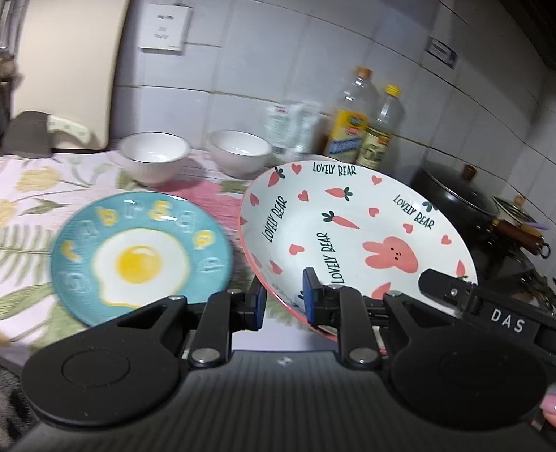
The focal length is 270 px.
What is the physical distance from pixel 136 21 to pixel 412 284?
582 mm

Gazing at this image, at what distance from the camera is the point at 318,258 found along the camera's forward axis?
203 millimetres

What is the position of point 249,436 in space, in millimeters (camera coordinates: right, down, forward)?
(-6, 39, 39)

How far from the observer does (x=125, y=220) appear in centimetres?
29.8

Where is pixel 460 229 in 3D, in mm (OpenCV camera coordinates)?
(398, 11, 494)

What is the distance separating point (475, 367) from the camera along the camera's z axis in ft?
0.156

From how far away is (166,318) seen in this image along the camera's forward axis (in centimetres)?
7.8

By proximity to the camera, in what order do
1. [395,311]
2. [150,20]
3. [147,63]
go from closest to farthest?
[395,311] < [150,20] < [147,63]

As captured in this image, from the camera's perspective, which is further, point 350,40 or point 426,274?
point 350,40

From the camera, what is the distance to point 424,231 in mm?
231

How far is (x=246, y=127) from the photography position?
54.4cm

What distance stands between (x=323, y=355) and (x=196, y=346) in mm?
33

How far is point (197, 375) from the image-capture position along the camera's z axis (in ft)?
0.180

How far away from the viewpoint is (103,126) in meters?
0.406

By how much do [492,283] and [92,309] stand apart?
0.804 m

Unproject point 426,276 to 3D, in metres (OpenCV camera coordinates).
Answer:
(0.110, 0.038, 0.176)

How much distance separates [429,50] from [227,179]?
0.580m

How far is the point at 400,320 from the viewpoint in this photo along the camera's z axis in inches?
2.97

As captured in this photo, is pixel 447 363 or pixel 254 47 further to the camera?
pixel 254 47

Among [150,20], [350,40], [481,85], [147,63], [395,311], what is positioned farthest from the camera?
[481,85]

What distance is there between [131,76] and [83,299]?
0.429 meters

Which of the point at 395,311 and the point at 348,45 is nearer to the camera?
the point at 395,311

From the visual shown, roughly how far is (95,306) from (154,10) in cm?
48.8
